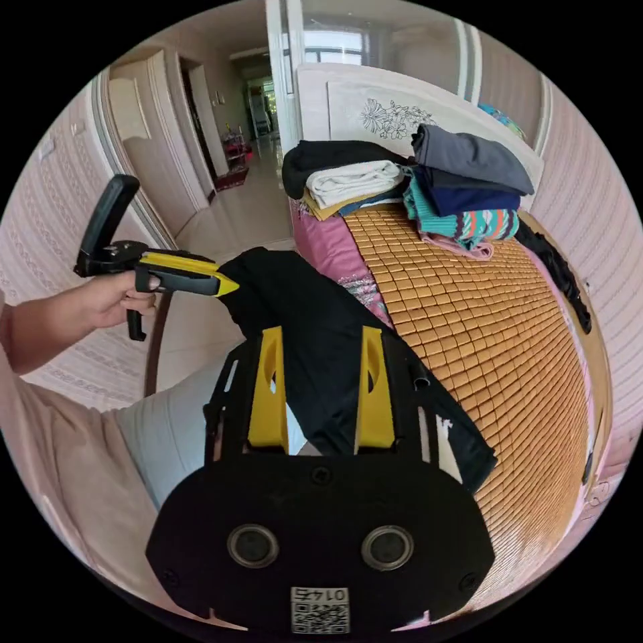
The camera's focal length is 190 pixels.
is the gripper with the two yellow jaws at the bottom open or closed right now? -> it's open
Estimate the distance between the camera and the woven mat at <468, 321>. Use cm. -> 34.7cm
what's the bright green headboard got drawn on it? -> the headboard is white, not green, and it has a flower design
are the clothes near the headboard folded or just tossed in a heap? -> they're folded and stacked in piles.
